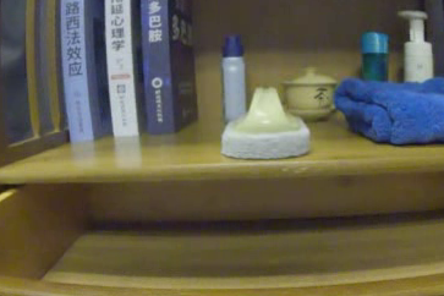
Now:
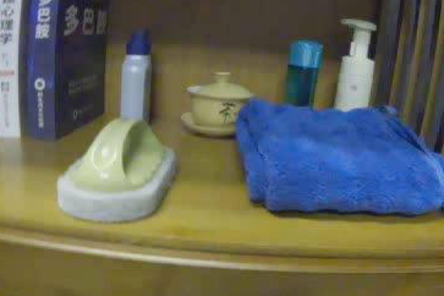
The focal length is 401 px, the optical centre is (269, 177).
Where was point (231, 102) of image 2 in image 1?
[323, 87]
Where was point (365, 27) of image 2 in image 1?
[418, 16]
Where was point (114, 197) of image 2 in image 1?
[283, 135]
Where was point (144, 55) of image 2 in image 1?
[239, 56]
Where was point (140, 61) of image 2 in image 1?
[236, 62]
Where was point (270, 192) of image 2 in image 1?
[396, 126]
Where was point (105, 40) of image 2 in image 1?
[194, 52]
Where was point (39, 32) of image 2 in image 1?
[152, 36]
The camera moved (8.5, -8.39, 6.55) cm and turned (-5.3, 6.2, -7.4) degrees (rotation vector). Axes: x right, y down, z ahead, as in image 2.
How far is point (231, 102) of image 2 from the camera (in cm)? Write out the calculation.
In image 1: (323, 87)
Lens distortion: too large to triangulate
Estimated depth: about 46.3 cm
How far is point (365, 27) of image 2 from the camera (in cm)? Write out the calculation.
In image 1: (418, 16)
Lens distortion: too large to triangulate
Estimated depth: about 46.8 cm
